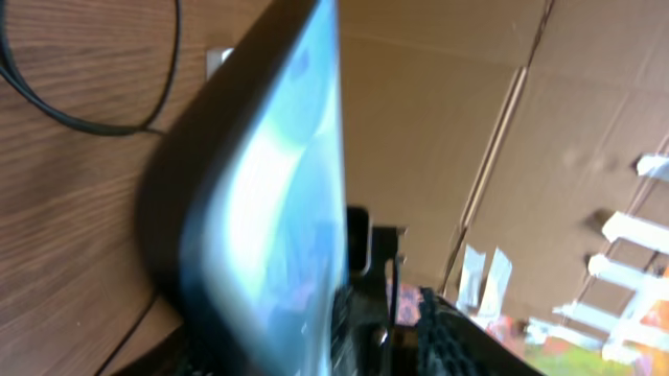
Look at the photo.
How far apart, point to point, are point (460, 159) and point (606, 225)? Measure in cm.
34.8
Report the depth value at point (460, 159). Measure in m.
0.780
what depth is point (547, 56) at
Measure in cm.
66.0
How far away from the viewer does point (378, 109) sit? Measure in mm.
794
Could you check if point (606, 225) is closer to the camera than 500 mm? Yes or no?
No.
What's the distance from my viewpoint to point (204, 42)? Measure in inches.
16.2
